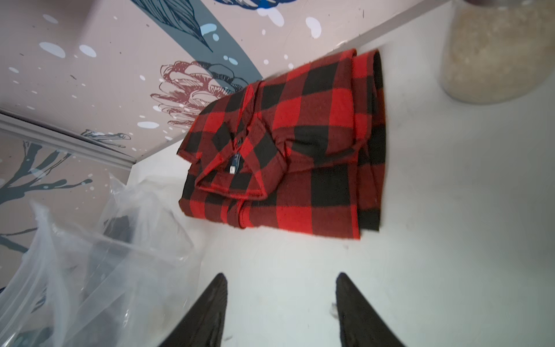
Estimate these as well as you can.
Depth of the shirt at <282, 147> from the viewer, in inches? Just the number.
9.0
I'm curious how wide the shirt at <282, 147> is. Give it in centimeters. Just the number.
19.1
